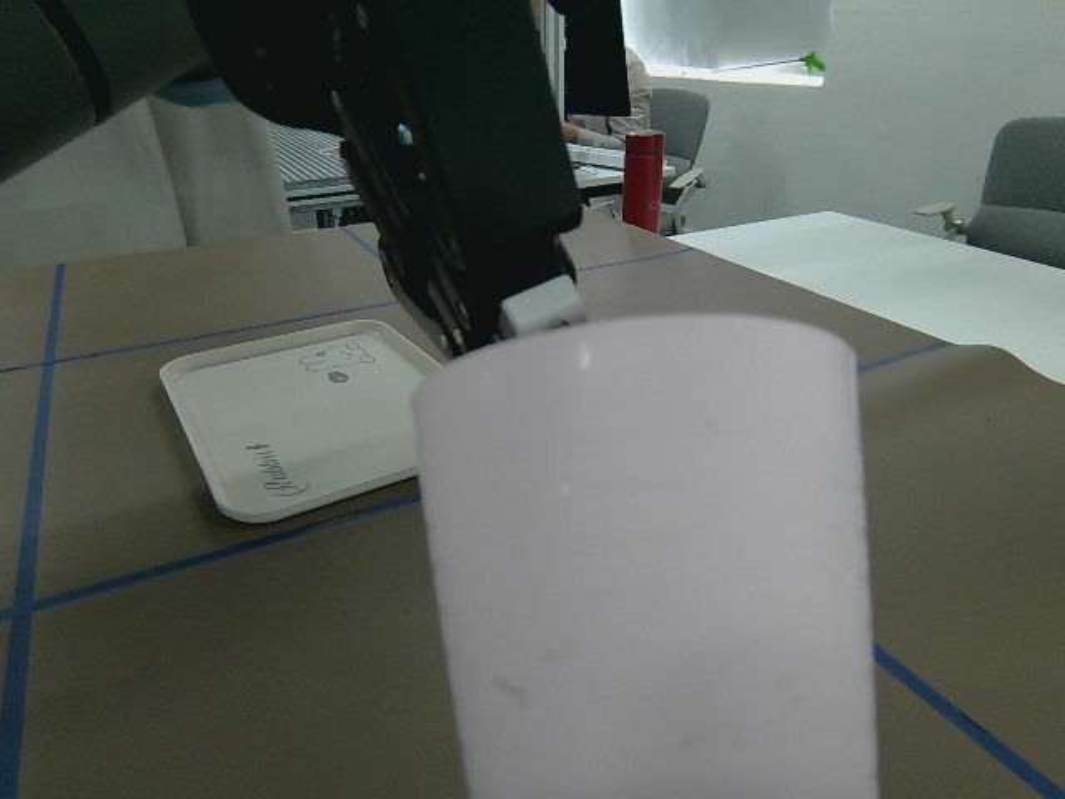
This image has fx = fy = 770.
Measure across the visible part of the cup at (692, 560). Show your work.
Actual span: about 8.7 cm
Edges: (435, 575), (866, 551)
Span in pixels = sqrt((866 - 435)^2 + (575 - 551)^2) = 432 px
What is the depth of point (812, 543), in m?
0.138
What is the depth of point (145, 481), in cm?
56.1
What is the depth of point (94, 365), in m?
0.756
